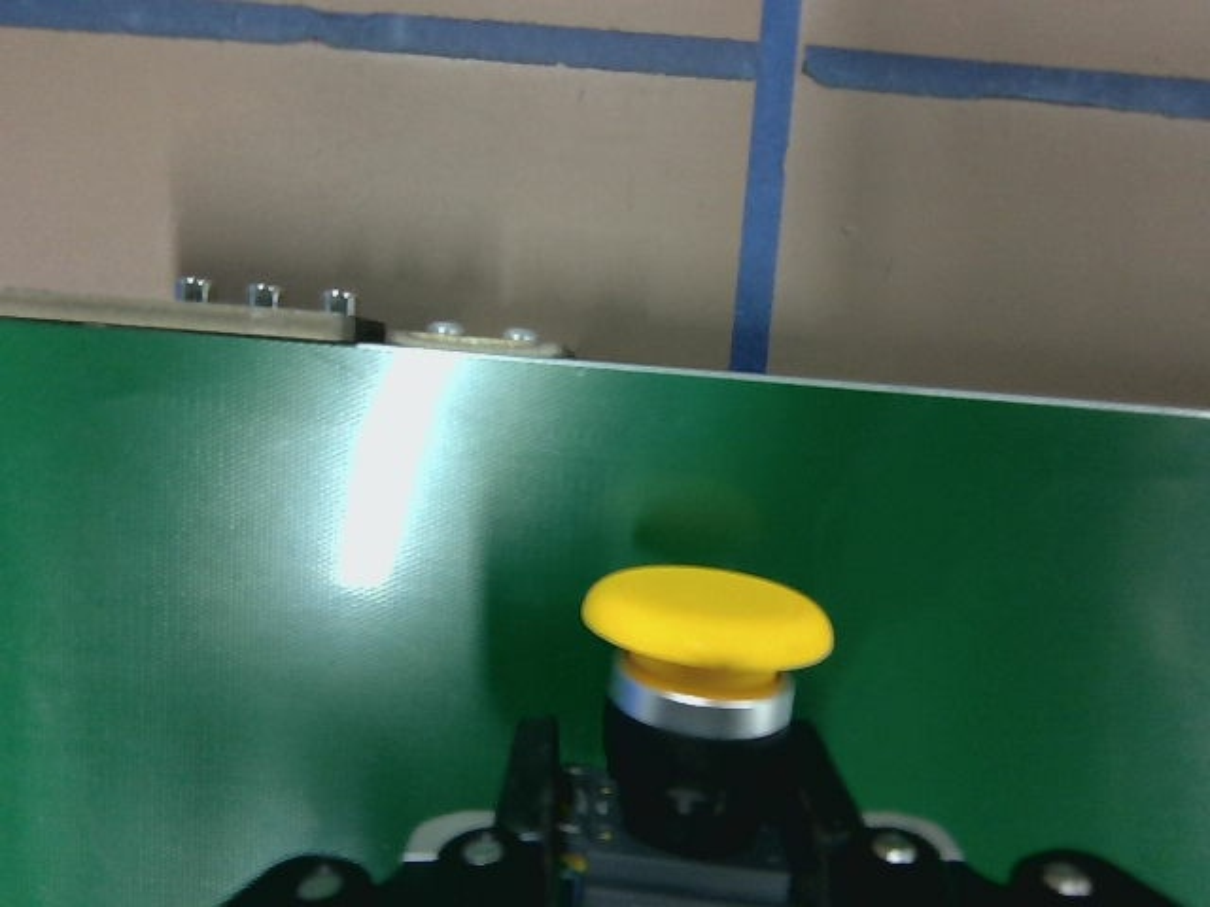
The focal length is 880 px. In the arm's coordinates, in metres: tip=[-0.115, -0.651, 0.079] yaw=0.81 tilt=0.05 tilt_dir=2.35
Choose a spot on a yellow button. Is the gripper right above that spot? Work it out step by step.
Yellow button: pixel (704, 632)
Spot straight below the gripper: (677, 771)
Error right in the picture ≈ 0.003 m
Error up in the picture ≈ 0.032 m
Picture right, in the arm's axes = (cos(yaw), sin(yaw)) = (cos(0.81), sin(0.81)) = (0.689, 0.724)
Picture up, in the arm's axes = (-sin(yaw), cos(yaw)) = (-0.724, 0.689)
Move = error right * picture right + error up * picture up = 0.003 * (0.689, 0.724) + 0.032 * (-0.724, 0.689) = (-0.021, 0.024) m
Target = tip + move = (-0.115, -0.651) + (-0.021, 0.024) = (-0.136, -0.627) m
Length of the move = sqrt((-0.021)^2 + 0.024^2) = 0.032 m
Lined up (within 0.02 m)? 0.032 >= 0.02, so no
